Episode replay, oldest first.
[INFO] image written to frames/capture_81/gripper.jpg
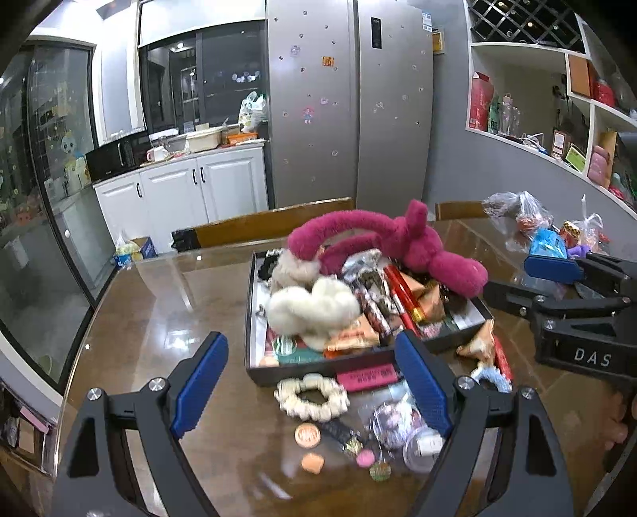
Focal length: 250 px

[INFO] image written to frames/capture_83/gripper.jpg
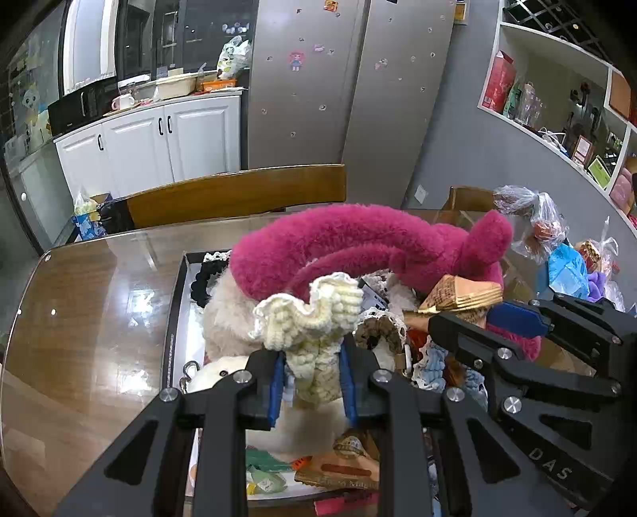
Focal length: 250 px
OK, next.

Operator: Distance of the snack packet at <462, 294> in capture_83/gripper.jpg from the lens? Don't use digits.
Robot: one hundred twenty-five millimetres
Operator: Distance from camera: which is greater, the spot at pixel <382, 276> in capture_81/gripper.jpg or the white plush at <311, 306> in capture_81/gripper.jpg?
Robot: the spot at pixel <382, 276> in capture_81/gripper.jpg
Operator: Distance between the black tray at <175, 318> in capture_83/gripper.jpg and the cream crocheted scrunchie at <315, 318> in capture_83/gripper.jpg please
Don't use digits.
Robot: one hundred forty-six millimetres
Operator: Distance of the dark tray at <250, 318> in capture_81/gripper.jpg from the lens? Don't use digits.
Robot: two hundred ninety-one millimetres
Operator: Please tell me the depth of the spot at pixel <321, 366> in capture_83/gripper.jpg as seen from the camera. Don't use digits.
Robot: one hundred millimetres
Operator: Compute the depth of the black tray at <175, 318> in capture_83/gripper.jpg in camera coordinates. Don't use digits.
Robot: one hundred seventy-eight millimetres
